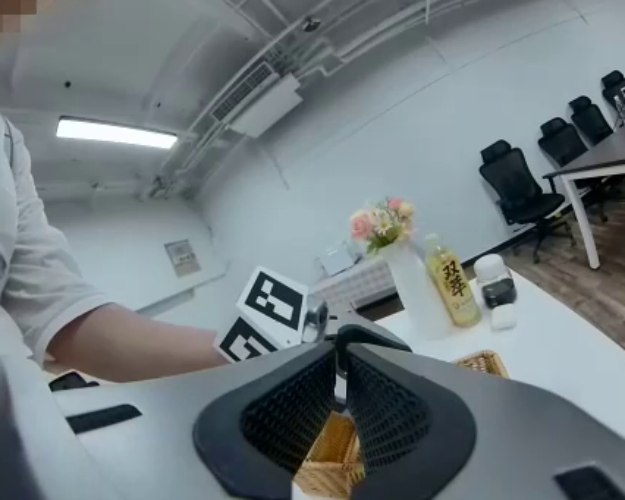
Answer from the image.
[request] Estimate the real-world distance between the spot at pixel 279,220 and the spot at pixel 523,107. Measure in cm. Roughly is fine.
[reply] approximately 334 centimetres
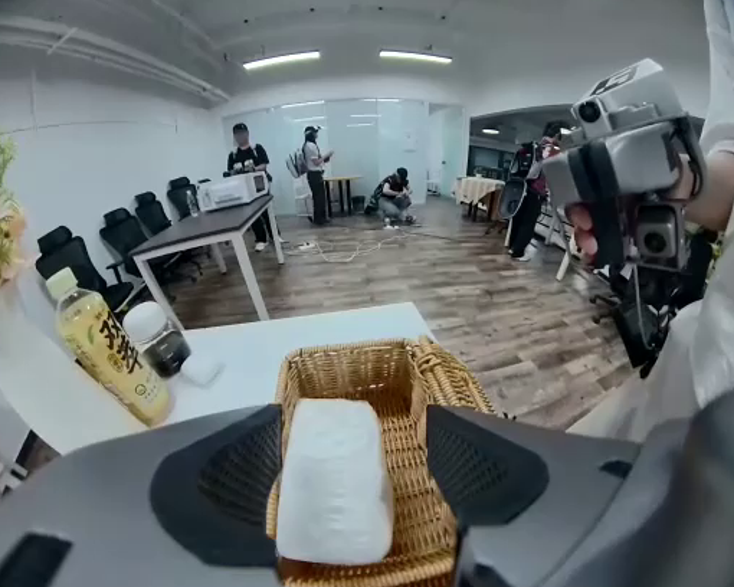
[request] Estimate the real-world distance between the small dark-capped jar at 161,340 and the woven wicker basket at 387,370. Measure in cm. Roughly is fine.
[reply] approximately 32 centimetres
